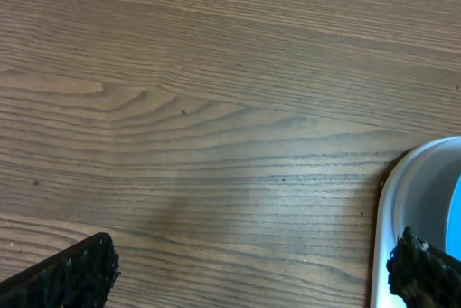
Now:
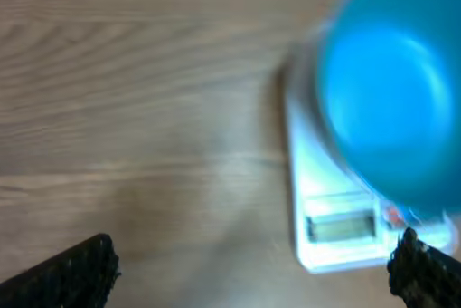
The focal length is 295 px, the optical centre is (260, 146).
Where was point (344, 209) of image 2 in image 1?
out of view
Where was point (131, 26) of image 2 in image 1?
[239, 108]
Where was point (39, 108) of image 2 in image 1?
[140, 168]
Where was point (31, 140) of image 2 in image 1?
[125, 197]
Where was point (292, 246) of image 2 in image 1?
out of view
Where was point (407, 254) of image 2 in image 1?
on the gripper
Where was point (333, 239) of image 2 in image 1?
out of view
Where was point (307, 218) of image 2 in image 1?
out of view
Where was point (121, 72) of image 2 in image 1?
[219, 150]
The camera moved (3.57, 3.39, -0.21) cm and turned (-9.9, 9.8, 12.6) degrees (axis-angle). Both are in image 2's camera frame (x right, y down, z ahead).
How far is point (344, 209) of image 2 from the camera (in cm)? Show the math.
In image 1: out of view, so can't triangulate
Estimated depth ≈ 25.3 cm
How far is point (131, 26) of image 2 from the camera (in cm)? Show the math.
In image 1: (239, 108)
Lens distortion: small
Corrected for the turn = (239, 108) rotated by (9.9, -9.8, -12.6) degrees = (171, 65)
Disparity in x = 171 - 131 = 40 px
Pixels from centre = 171 - 260 = -89 px
Depth = (focal length × move right - pixels from centre × move ahead) / disparity = (295 × 3.57 - (-89) × (-0.21)) / 40 = (1053.15 - 18.69) / 40 = 1034.46 / 40 = 25.9 cm
